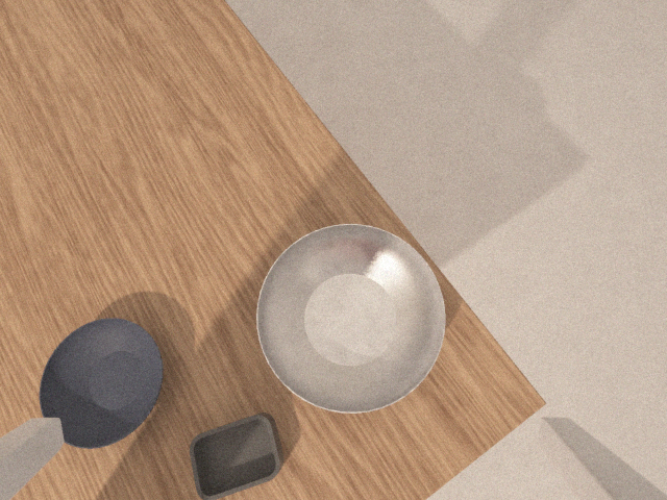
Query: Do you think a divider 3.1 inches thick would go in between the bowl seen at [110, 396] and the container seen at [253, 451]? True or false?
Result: false
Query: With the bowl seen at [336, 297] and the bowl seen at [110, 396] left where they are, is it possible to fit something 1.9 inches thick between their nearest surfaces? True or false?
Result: true
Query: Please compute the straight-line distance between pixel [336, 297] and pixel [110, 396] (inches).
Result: 9.2
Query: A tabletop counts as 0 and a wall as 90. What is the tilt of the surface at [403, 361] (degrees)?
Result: 34
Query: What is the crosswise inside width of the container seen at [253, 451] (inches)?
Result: 1.8
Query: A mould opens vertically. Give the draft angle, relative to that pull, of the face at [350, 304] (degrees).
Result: 90
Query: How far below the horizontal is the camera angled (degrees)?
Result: 72
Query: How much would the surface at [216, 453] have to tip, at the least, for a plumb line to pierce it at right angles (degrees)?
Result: 0
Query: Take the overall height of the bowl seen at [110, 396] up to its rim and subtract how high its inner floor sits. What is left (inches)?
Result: 1.0
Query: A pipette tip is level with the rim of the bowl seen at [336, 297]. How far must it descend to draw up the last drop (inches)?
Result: 1.7
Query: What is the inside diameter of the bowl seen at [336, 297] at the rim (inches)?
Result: 6.5
